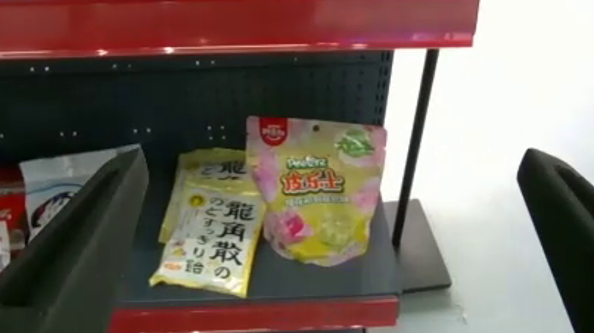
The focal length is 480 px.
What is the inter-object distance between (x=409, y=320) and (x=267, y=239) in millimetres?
632

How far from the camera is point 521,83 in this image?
1864 millimetres

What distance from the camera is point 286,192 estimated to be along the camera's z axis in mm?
618

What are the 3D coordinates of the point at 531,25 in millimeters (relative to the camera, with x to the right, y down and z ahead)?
(1024, -612, 2144)

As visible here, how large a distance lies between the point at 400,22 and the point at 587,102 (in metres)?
1.774

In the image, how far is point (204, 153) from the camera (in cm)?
82.0

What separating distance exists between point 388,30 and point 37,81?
1.972 feet

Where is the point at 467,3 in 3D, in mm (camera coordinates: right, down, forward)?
(120, -113, 344)

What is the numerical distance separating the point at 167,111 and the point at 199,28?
18.48 inches

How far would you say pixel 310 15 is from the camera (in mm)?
337

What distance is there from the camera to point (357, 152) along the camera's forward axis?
57.9 cm

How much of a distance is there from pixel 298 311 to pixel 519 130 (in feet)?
4.388

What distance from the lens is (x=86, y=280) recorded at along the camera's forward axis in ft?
0.287

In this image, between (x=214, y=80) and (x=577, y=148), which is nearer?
(x=214, y=80)

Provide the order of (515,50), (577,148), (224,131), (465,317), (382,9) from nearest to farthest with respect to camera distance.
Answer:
(382,9)
(224,131)
(465,317)
(577,148)
(515,50)

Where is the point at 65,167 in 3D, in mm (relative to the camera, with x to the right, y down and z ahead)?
(-348, 2, 730)

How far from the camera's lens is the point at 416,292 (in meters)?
1.232

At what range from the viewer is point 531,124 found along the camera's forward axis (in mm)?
1709

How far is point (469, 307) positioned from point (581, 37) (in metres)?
1.492

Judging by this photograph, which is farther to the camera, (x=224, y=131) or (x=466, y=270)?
(x=466, y=270)

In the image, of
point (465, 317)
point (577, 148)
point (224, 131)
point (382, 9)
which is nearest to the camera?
point (382, 9)

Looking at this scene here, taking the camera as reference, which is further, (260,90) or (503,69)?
(503,69)

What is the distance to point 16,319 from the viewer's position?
73 millimetres
